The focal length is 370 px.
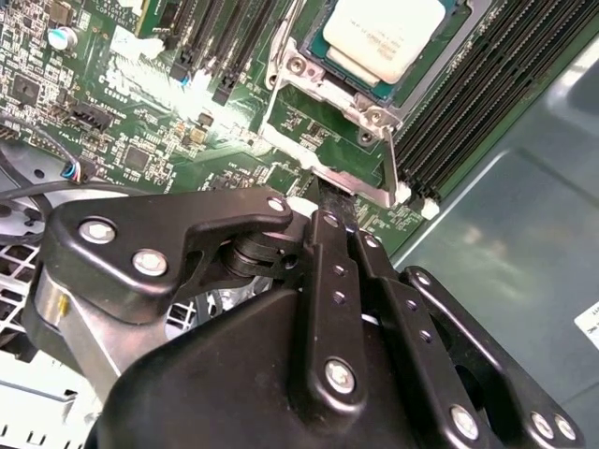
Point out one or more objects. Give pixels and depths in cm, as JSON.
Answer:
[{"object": "cpu", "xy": [384, 36], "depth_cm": 16.3}, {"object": "cover", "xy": [323, 90], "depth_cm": 17.8}, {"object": "thin lever", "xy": [391, 160], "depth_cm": 19.3}]

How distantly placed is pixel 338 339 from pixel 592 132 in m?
0.157

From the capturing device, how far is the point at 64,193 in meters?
0.225

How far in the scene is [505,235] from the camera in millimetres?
172

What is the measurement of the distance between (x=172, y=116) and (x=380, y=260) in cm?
13.1

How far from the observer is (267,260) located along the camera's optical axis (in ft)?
0.374

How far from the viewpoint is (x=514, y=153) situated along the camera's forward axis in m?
0.189

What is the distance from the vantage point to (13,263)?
20.9 centimetres

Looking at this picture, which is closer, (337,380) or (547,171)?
(337,380)

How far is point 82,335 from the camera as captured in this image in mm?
67

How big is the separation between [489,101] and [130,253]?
7.32 inches

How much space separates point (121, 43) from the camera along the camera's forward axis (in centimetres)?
17.0

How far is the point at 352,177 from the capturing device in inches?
6.54

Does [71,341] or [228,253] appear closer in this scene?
[71,341]

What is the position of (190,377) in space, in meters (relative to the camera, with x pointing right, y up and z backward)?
(-0.016, -0.024, -0.056)

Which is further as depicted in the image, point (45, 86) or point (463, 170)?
point (463, 170)

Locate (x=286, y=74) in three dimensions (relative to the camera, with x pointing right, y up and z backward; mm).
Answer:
(-5, 70, -175)

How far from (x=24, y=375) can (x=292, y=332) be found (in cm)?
17.0
